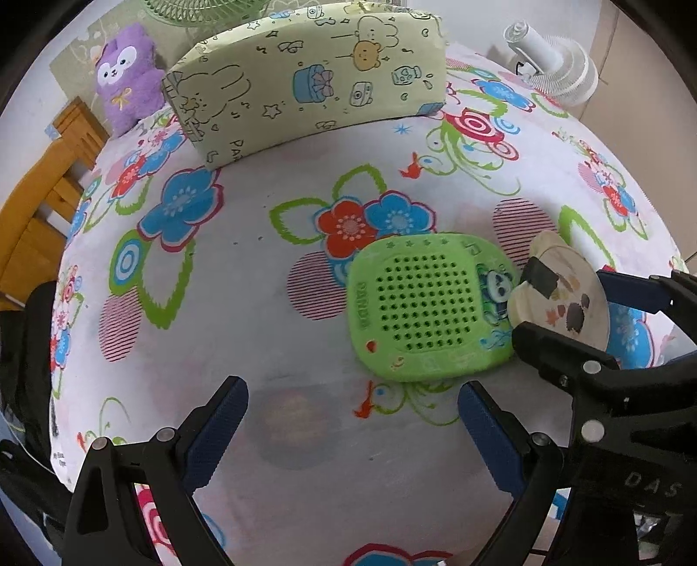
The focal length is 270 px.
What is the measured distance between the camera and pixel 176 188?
17.7 cm

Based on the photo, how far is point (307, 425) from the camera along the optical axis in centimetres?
11.4

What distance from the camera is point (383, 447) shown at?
0.354 ft

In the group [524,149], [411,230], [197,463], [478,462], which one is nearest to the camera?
[197,463]

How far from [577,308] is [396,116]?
19.3 cm

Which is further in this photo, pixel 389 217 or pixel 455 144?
pixel 455 144

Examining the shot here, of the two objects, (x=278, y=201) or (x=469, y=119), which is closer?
(x=278, y=201)

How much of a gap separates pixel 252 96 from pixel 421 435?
221 mm

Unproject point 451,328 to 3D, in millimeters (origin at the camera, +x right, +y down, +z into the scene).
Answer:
(45, 11, 116)

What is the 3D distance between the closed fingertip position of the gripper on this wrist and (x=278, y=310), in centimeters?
4.9

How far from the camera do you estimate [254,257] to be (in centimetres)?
14.5

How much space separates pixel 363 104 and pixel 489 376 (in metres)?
0.200

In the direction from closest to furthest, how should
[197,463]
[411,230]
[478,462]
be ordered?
[197,463] < [478,462] < [411,230]

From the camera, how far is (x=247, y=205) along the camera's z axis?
160mm

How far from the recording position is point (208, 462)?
6.9 cm

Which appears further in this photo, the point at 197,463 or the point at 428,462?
the point at 428,462

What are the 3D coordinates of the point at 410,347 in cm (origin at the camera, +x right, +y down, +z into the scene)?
(2.6, 1.9, 11.6)

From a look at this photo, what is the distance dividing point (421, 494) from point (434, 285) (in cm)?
10.1

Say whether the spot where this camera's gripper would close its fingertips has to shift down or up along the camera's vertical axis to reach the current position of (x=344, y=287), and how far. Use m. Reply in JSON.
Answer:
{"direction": "up", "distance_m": 0.043}

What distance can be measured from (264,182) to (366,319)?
0.405 feet

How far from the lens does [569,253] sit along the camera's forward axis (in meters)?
0.114

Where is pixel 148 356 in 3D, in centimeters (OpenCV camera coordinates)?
(-12.7, 3.3, 12.9)

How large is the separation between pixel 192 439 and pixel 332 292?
3.69 inches

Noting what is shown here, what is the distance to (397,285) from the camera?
12.4cm

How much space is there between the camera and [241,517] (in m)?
0.097

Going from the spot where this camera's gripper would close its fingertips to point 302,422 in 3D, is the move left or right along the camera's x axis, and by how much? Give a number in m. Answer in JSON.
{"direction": "left", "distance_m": 0.023}

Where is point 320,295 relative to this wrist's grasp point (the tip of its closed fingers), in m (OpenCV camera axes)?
(-0.015, -0.039, 0.004)
